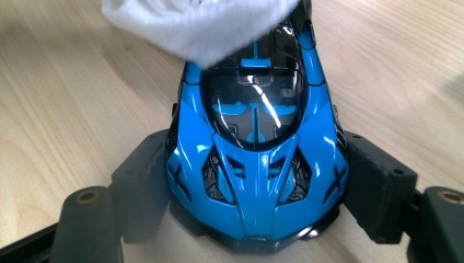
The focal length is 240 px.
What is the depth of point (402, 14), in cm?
16.5
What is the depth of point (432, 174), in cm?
10.6
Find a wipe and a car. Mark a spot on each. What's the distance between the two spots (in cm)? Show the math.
Wipe: at (201, 30), depth ~ 9.3 cm
Car: at (258, 167), depth ~ 8.4 cm
Gap across the image ~ 5.6 cm
Depth gap = 9.3 - 8.4 = 0.9 cm
Total distance = sqrt(gap across the image**2 + depth gap**2) = sqrt(5.6**2 + 0.9**2) = 5.7 cm
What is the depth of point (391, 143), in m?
0.114
